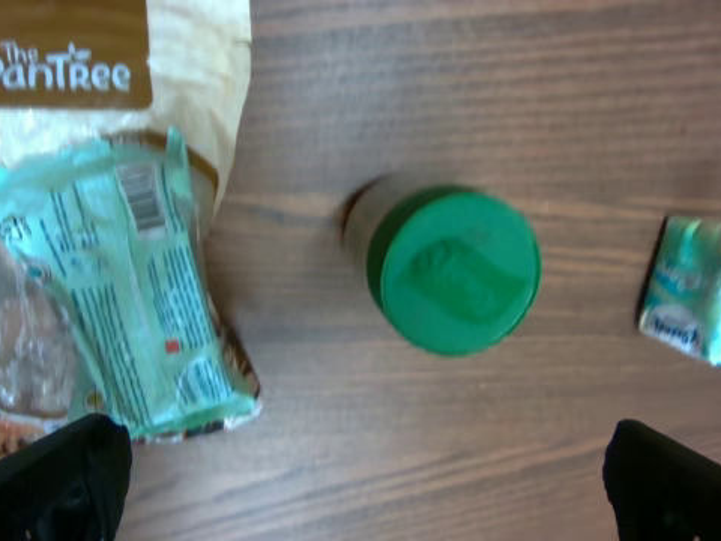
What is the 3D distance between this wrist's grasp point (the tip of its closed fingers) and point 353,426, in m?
0.206

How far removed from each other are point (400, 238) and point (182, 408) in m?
0.114

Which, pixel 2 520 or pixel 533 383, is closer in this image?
pixel 2 520

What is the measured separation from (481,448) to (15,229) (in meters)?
0.279

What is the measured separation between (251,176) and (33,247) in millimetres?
100

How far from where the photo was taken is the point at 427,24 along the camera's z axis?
240 mm

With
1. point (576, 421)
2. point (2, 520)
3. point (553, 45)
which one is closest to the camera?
point (2, 520)

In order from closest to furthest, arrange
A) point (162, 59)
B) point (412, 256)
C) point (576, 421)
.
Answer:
point (412, 256) → point (162, 59) → point (576, 421)

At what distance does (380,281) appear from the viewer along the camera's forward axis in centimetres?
18.1

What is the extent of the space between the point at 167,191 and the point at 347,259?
4.19 inches

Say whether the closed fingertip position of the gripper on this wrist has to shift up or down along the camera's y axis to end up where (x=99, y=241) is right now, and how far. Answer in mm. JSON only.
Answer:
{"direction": "up", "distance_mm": 45}

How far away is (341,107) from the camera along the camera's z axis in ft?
0.794

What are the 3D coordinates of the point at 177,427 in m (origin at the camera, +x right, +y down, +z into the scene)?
(-0.078, 0.067, 0.207)

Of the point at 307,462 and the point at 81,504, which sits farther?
the point at 307,462

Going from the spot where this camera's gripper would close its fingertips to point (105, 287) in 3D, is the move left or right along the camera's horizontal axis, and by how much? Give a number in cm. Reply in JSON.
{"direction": "left", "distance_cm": 9.5}

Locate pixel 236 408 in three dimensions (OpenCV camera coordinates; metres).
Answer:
(-0.055, 0.060, 0.214)

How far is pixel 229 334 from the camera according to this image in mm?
261

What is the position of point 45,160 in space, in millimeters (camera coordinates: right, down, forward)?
(-121, -42, 185)

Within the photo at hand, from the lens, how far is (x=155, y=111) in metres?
0.198

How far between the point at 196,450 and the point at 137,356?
0.110m

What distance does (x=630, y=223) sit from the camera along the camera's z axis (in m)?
0.293

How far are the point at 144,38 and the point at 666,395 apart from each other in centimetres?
37.6

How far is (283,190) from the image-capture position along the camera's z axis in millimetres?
247

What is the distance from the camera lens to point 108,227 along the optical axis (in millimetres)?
181

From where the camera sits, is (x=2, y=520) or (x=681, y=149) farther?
(x=681, y=149)

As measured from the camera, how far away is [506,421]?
0.314 m

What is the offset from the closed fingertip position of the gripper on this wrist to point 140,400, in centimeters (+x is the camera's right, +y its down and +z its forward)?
(-8.6, 1.8, 9.7)
